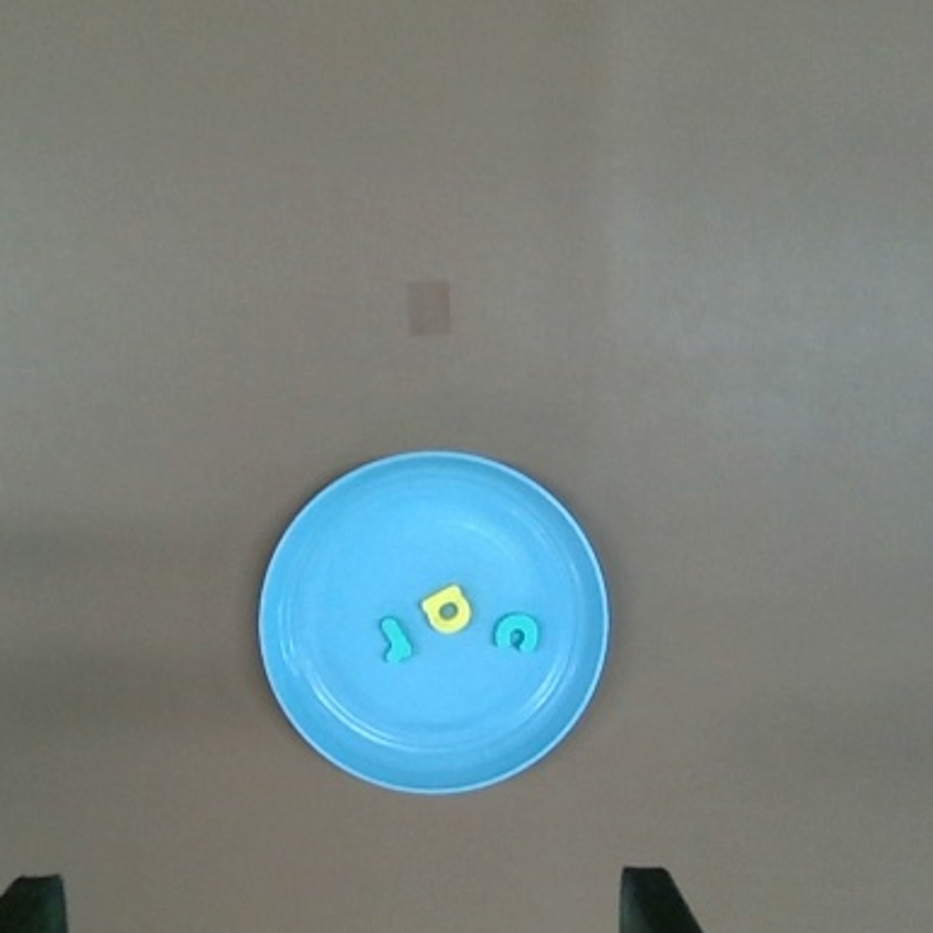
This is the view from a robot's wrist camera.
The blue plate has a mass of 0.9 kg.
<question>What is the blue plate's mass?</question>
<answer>0.9 kg</answer>
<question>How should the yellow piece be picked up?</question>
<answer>pinch gently by its outer edges</answer>
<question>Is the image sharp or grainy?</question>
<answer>Grainy</answer>
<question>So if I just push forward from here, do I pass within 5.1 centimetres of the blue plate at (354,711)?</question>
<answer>no</answer>
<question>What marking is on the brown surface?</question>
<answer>a faint darker rectangle</answer>
